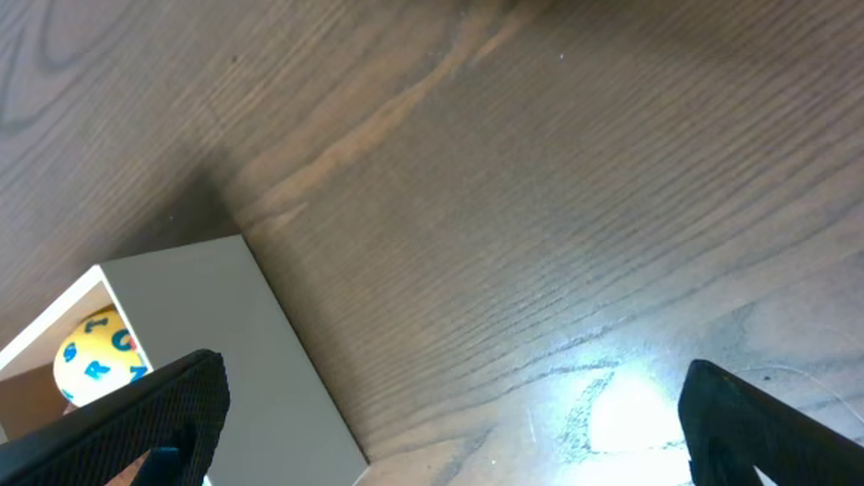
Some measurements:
Q: side-to-side offset of the ball at (x=91, y=354) from fingertips
(in cm)
A: Left 21.7 cm.
Q: if the hand moves 20 cm straight ahead, does it still fall short of the ball at (x=91, y=354)
Write 1 for yes and 0 for no.
A: 0
